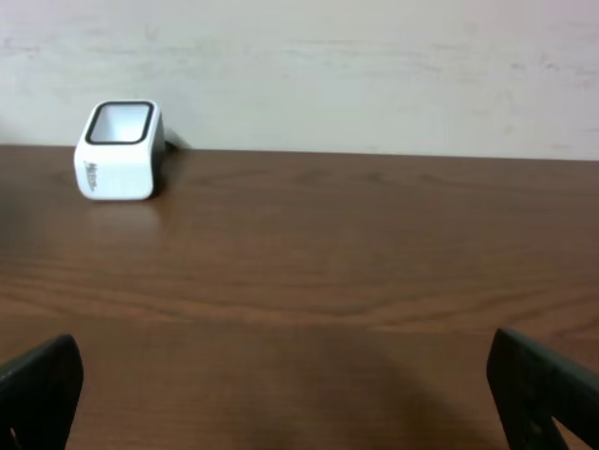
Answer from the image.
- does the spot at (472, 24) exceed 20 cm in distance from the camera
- Yep.
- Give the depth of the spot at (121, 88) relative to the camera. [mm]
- Approximately 556 mm.
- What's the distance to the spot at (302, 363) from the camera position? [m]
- The camera is 0.288 m from the spot at (302, 363).
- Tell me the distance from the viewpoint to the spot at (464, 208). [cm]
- It's about 48.4 cm away.
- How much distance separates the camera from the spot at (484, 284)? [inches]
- The camera is 14.5 in from the spot at (484, 284).
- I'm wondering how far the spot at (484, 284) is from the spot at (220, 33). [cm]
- My estimate is 43.2 cm.
